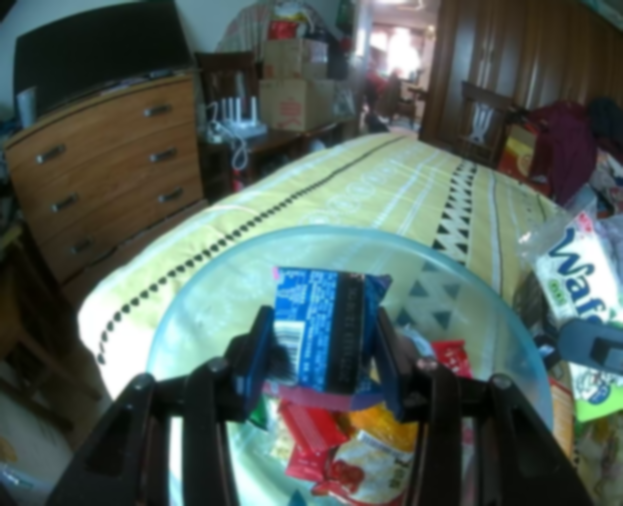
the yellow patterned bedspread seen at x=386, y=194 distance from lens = 24.4 inches
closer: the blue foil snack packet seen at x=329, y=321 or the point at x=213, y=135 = the blue foil snack packet seen at x=329, y=321
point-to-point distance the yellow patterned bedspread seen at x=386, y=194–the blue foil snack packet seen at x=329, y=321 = 22.8 inches
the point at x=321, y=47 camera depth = 50.9 inches
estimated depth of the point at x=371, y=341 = 3.8 inches
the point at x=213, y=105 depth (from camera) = 44.2 inches
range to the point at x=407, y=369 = 2.8 inches
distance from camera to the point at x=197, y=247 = 16.0 inches
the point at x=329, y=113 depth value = 62.4 inches
